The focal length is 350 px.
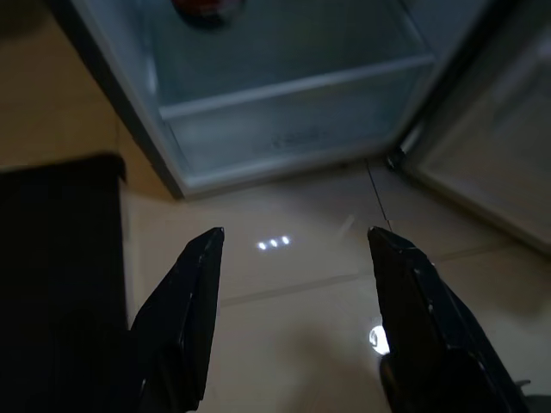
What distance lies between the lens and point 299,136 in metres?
0.73

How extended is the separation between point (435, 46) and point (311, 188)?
1.243ft

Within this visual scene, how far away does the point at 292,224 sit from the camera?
31.06 inches

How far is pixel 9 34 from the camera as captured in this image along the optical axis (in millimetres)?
909

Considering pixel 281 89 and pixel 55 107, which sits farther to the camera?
pixel 55 107

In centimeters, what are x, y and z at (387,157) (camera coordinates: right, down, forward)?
(26.0, -11.1, 84.5)

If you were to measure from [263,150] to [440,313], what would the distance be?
2.237 ft

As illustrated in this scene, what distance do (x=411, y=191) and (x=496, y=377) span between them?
0.81 m

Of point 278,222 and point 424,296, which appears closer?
point 424,296

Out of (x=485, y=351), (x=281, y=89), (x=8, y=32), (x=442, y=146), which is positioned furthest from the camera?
(x=8, y=32)

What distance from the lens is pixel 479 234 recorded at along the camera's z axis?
804 millimetres

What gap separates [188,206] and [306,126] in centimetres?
31.8

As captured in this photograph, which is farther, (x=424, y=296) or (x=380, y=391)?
(x=380, y=391)

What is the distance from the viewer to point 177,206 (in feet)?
2.59

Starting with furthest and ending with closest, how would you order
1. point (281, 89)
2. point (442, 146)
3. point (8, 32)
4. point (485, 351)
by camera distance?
point (8, 32)
point (442, 146)
point (281, 89)
point (485, 351)

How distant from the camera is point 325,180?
827mm

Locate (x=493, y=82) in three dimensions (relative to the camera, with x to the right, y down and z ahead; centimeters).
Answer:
(32.1, -18.3, 52.1)

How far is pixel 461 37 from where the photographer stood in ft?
1.76

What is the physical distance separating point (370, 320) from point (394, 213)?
0.813 feet

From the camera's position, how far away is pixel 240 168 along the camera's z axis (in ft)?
2.46

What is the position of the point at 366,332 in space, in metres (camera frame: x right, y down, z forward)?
(0.173, 0.261, 0.701)

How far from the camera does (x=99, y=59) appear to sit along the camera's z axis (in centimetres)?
40.4

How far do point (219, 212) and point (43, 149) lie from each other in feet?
1.49
